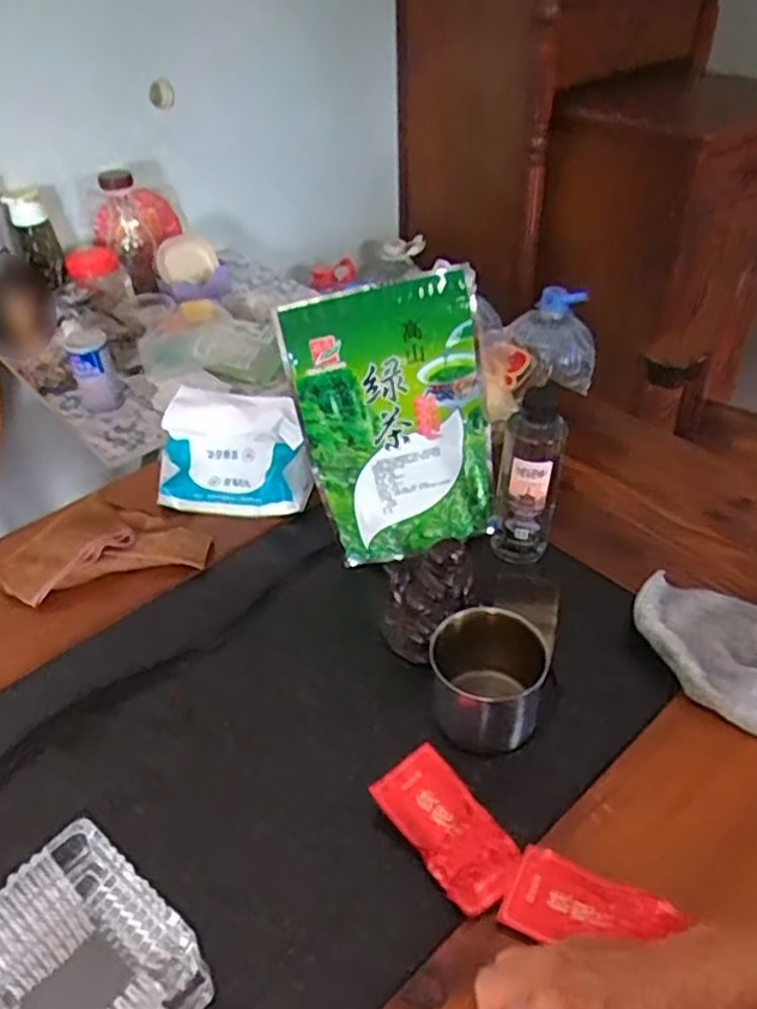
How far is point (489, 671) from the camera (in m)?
0.555
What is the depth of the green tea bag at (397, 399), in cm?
70.8
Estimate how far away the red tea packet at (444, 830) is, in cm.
53.8
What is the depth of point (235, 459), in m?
0.762
